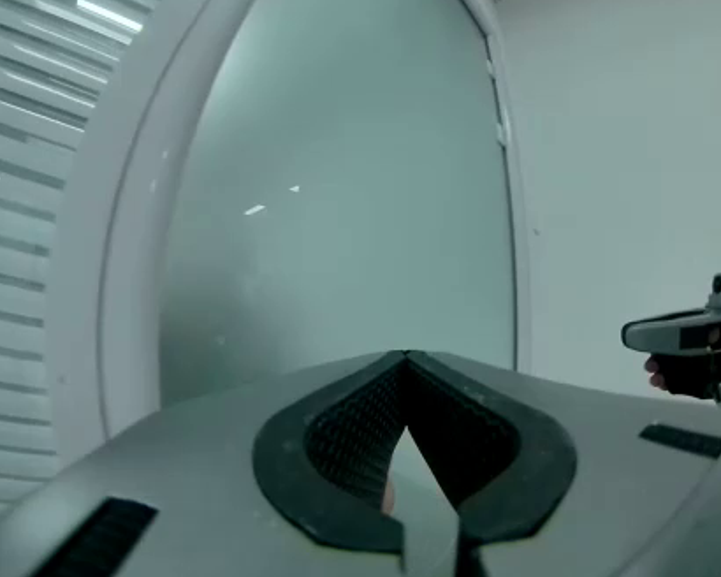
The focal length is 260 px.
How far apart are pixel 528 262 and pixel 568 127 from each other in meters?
0.693

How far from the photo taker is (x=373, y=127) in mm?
360

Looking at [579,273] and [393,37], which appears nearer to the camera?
[393,37]

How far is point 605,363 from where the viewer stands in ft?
2.496

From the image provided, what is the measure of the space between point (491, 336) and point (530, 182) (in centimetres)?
69.8

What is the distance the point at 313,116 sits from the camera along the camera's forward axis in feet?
0.944

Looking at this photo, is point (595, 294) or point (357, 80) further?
point (595, 294)

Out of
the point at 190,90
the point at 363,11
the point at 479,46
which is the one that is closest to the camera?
the point at 190,90

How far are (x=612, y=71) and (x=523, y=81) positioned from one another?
463 millimetres

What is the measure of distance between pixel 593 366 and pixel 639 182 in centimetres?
74.0

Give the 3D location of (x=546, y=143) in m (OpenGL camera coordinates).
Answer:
(0.836, 0.624, -0.898)

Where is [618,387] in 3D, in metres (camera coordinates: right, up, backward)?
(0.910, -0.425, -0.721)

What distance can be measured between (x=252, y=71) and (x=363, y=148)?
0.600 ft

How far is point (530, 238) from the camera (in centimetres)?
87.2

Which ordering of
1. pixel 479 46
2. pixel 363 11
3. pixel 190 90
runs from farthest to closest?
1. pixel 479 46
2. pixel 363 11
3. pixel 190 90

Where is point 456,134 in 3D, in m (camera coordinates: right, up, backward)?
(0.235, 0.376, -0.553)

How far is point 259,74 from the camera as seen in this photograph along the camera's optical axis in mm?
229

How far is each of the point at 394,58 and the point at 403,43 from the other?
0.075 meters

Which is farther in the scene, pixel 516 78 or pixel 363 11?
pixel 516 78

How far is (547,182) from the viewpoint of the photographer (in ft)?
2.985

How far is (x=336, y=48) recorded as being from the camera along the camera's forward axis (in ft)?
0.963

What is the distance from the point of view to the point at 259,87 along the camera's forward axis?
23.3 centimetres

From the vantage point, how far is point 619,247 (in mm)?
719
